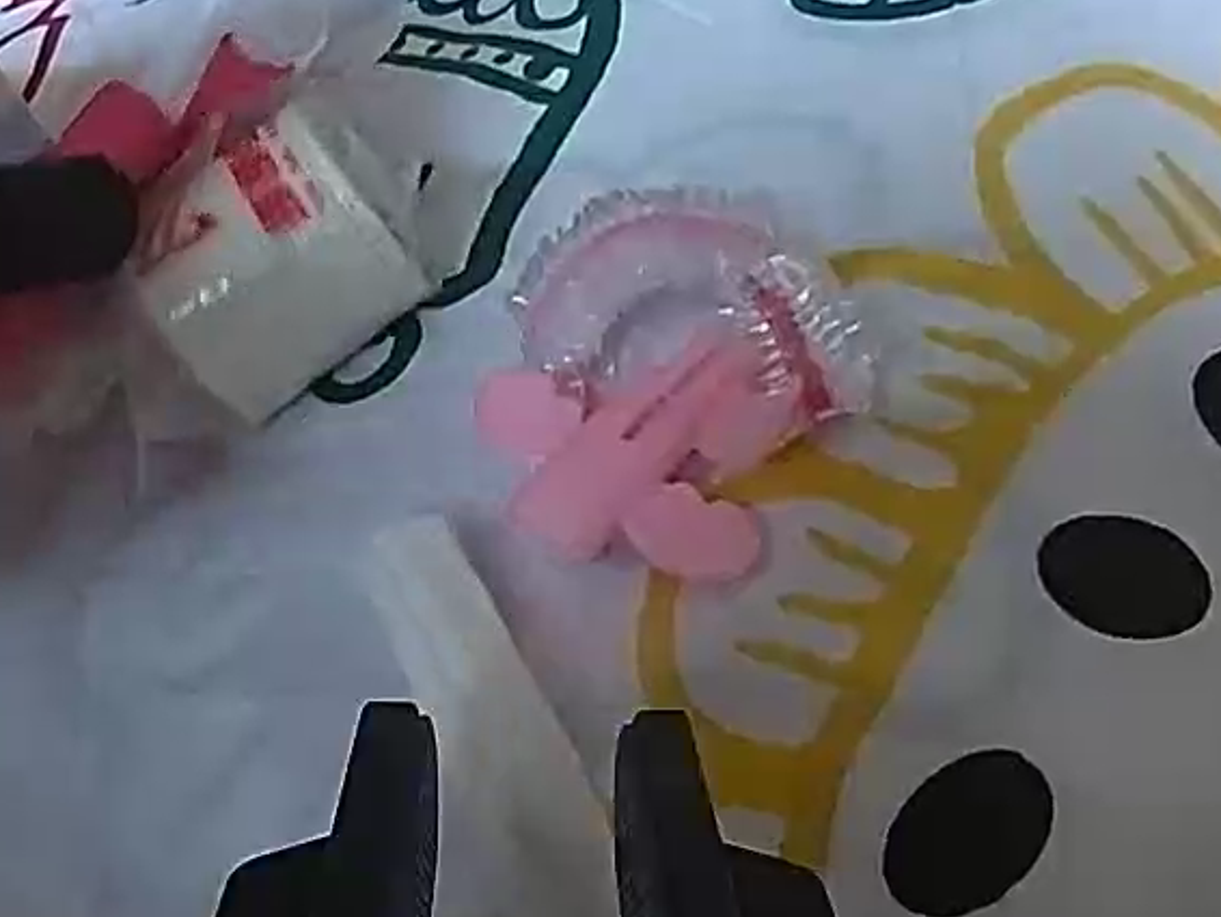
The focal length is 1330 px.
1. To put the white roll at [277, 268] dead centre, is aiming the camera a bit more to the left the correct fix?
Yes
2. Which edge of the photo, left or right, is the white roll at [277, 268] nearer to?
Left
